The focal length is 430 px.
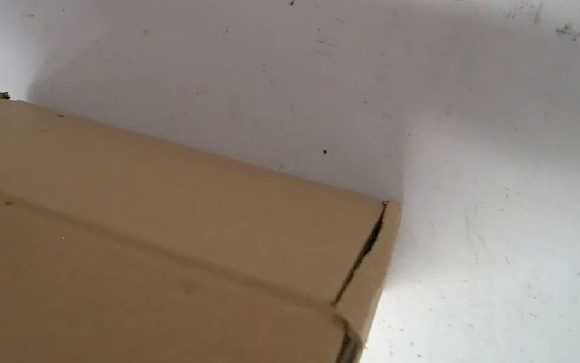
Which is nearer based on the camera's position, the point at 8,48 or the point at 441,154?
the point at 441,154

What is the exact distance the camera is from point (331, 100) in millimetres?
264

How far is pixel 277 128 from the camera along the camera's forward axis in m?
0.27

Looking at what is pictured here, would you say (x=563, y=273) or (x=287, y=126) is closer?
(x=563, y=273)

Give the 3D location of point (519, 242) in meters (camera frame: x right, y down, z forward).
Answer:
(0.123, 0.031, 0.229)

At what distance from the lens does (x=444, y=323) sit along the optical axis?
0.24m

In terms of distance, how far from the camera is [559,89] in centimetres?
22.9

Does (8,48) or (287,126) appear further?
(8,48)

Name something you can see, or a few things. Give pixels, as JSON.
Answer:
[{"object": "box", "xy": [17, 258]}]

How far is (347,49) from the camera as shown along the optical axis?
0.26m

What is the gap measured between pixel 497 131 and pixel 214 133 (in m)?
0.17

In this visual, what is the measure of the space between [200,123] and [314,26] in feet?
0.30

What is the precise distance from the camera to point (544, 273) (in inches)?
8.84

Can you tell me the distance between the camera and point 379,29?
10.21 inches

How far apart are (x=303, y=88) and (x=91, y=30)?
0.16 meters

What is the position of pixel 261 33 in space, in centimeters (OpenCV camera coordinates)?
(-1.7, -8.7, 28.0)

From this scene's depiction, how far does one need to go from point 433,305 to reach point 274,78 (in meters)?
0.16

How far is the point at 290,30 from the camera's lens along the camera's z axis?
0.903ft
